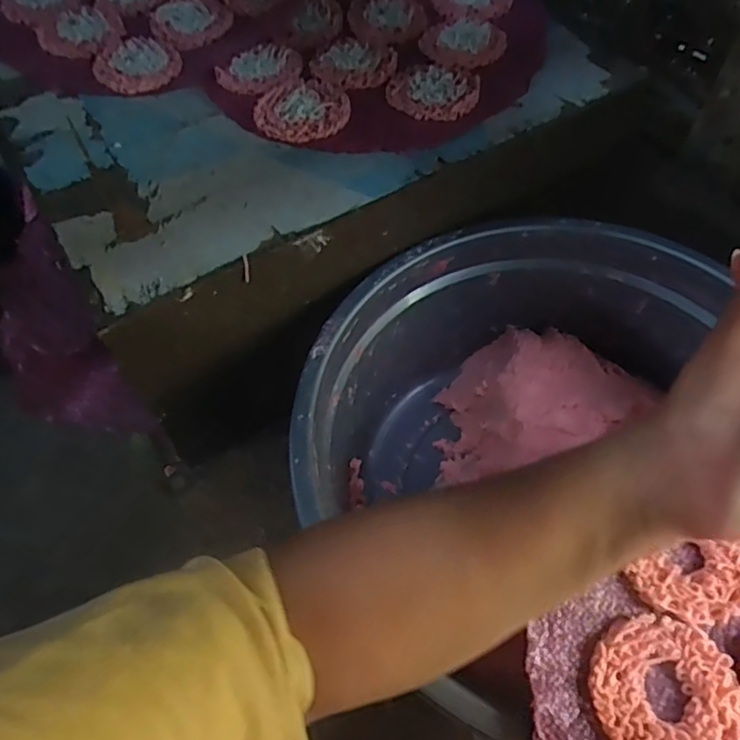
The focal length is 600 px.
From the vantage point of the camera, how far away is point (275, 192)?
471 millimetres

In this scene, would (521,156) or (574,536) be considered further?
(521,156)

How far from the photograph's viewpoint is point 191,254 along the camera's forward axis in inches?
16.99

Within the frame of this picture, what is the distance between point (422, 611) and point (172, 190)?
374 millimetres

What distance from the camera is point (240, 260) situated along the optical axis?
1.414ft

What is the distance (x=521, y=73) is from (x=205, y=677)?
0.535 meters

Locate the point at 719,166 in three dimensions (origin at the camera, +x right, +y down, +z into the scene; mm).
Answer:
(344, -200, 592)

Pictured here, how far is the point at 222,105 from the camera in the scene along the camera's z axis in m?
0.519

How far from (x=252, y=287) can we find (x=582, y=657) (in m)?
0.325

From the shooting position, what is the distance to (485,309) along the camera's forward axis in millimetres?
603

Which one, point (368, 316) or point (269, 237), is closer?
point (269, 237)

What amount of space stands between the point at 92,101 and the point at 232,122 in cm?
12.5

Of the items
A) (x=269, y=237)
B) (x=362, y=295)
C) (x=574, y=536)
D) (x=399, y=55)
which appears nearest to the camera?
(x=574, y=536)

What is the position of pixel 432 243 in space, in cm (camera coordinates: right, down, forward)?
(5.4, -10.9, 52.0)

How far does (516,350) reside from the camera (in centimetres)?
59.9

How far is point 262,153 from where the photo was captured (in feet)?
1.626

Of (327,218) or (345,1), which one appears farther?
(345,1)

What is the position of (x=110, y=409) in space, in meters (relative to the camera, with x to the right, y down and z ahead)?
(-0.256, 0.039, 0.594)

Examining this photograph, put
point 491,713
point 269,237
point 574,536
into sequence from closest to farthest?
1. point 574,536
2. point 491,713
3. point 269,237

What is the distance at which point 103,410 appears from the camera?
1.946 ft

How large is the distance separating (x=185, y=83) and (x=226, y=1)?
0.122 meters

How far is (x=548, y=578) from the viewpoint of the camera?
25.4cm

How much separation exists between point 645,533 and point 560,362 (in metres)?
0.345
